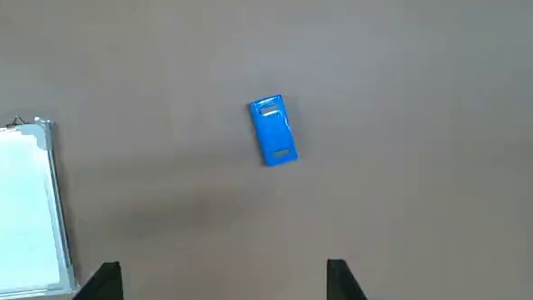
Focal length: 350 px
* **hand move to the blue eraser:** right: 1.6 in, up: 2.1 in and forward: 15.9 in
